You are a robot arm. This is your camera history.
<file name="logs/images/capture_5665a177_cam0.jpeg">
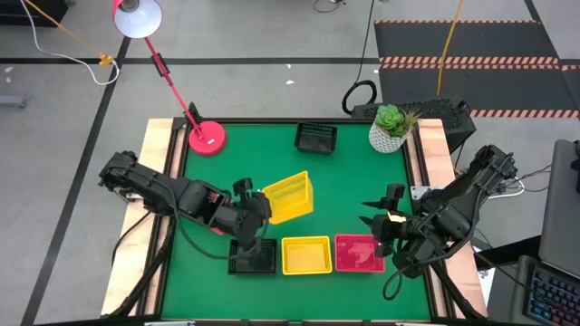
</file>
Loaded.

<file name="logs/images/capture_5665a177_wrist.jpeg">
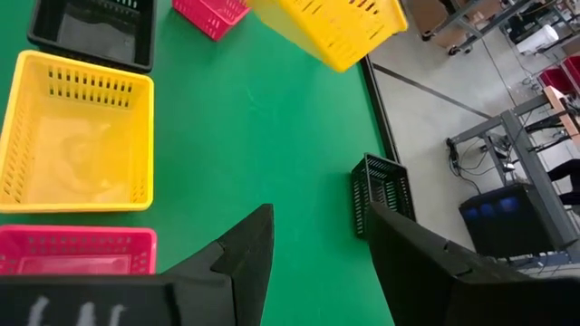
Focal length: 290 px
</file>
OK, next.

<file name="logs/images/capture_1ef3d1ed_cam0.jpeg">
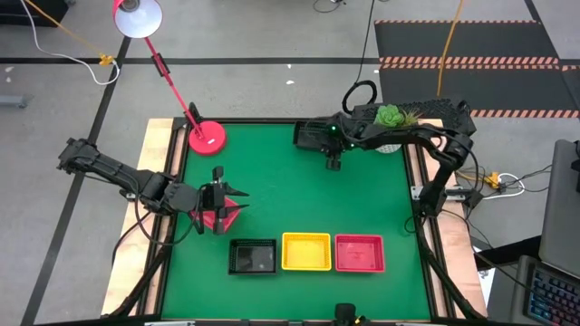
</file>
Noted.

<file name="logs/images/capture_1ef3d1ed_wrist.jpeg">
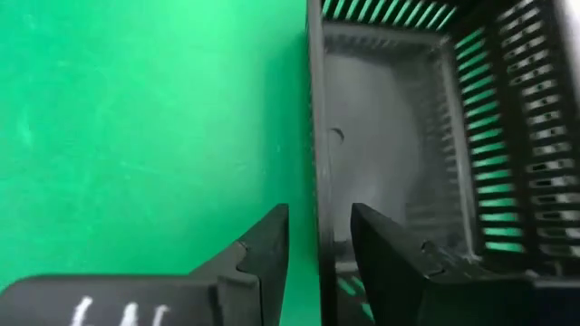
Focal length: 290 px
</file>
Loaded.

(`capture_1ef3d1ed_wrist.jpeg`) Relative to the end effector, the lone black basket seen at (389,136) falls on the right.
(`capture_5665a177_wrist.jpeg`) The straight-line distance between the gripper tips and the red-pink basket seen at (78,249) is twenty-seven centimetres.
